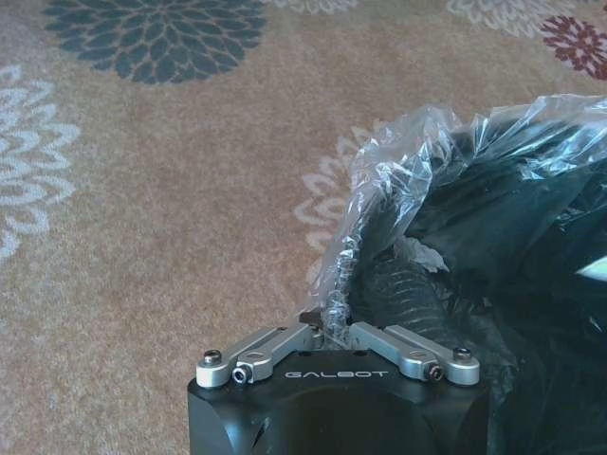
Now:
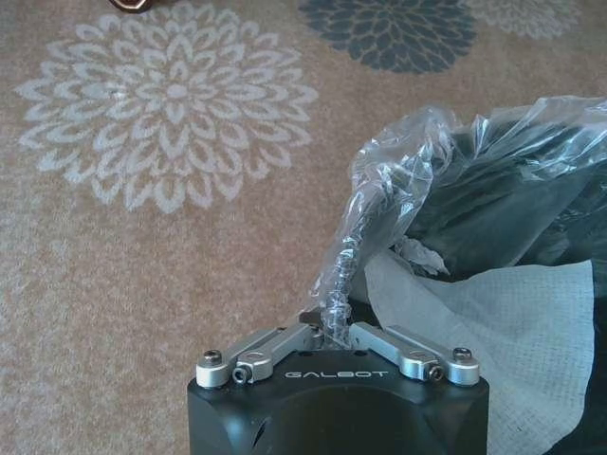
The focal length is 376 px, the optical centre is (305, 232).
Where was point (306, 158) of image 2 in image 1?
[69, 214]
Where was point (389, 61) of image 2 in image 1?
[167, 71]
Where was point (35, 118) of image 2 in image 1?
out of view
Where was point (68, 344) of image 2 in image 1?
out of view
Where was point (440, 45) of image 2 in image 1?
[226, 41]
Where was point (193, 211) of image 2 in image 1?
out of view
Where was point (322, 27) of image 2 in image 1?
[80, 45]
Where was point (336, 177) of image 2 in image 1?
[110, 228]
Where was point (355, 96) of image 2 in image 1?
[127, 122]
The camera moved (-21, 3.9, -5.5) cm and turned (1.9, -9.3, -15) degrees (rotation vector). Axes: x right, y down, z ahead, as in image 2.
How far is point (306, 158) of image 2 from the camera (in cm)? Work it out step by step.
In image 1: (69, 214)
Lens distortion: small
Corrected for the turn = (69, 214) rotated by (-1.9, 9.3, 15) degrees = (157, 179)
Shift in x = 157 − 306 = -149 px
Pixels from centre = 157 − 305 = -148 px
Depth = (focal length × move right − pixels from centre × move ahead) ÷ shift = (376 × (-21) − (-148) × (-5.5)) ÷ (-149) = (-7896 − 814) ÷ (-149) = -8710 ÷ (-149) = 58.5 cm
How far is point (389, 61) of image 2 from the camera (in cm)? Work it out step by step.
In image 1: (167, 71)
Lens distortion: small
Corrected for the turn = (167, 71) rotated by (-1.9, 9.3, 15) degrees = (275, 70)
Shift in x = 275 − 389 = -114 px
Pixels from centre = 275 − 305 = -30 px
Depth = (focal length × move right − pixels from centre × move ahead) ÷ shift = (376 × (-21) − (-30) × (-5.5)) ÷ (-114) = (-7896 − 165) ÷ (-114) = -8061 ÷ (-114) = 70.7 cm
